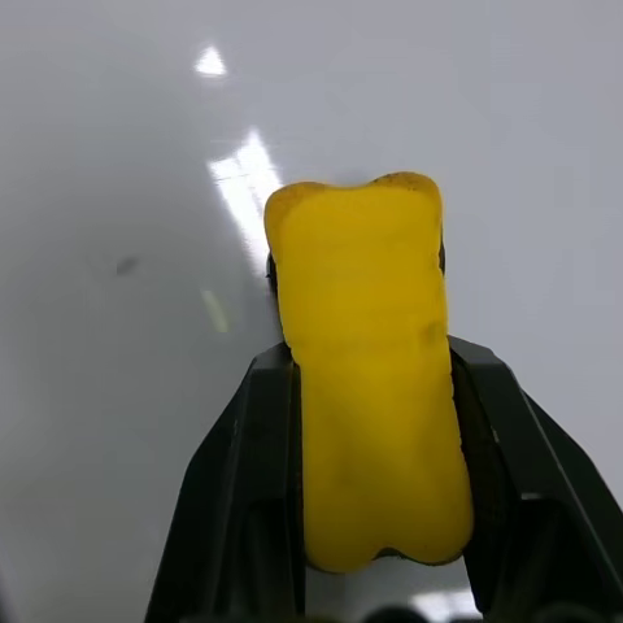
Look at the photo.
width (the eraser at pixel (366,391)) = 2.4 centimeters
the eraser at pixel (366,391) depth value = 7.8 centimeters
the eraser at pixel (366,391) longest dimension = 6.2 centimeters
